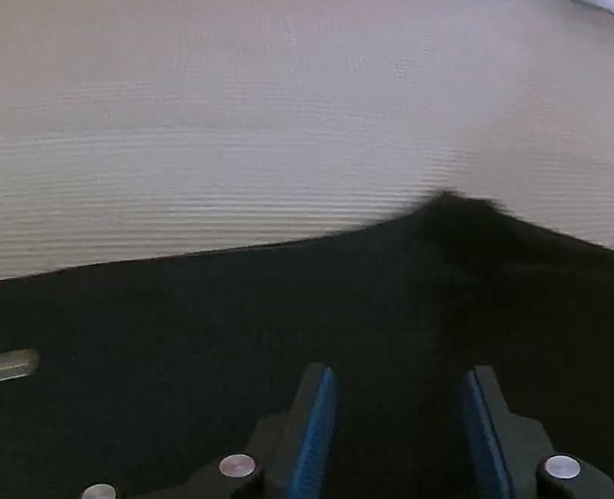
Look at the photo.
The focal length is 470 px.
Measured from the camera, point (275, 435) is 92 mm away.
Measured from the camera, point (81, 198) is 205 mm away.
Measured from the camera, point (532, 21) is 331 mm away.
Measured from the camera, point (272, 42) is 271 mm away.
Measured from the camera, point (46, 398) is 143 mm away.
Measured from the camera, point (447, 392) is 162 mm away.
